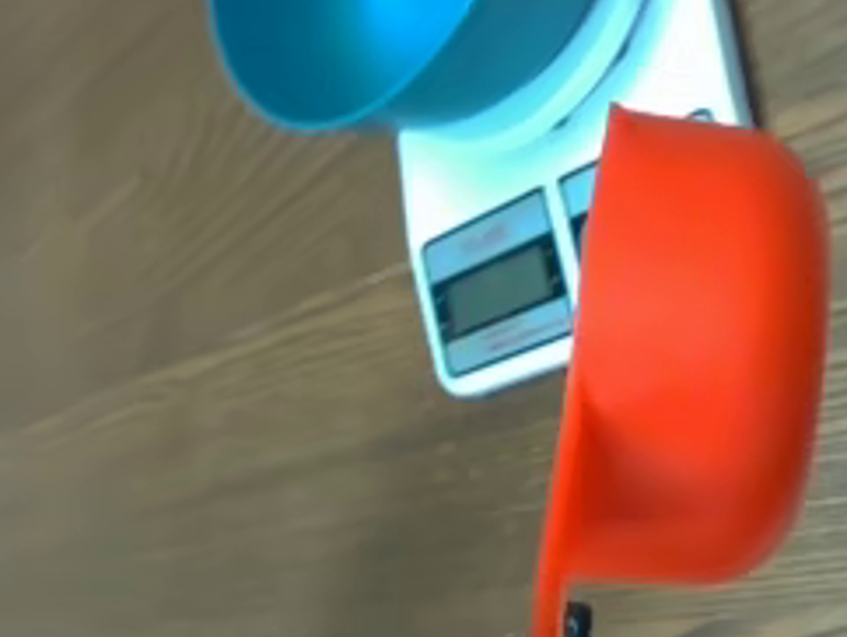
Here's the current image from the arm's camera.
How long does the orange scoop at (701,330) measure from end to end? Give it in inches.
2.1 inches

Say which is more distant from the camera: the orange scoop at (701,330) or the white scale at (498,169).
the white scale

Find the true width of the orange scoop at (701,330). Give it in inches.
1.1 inches

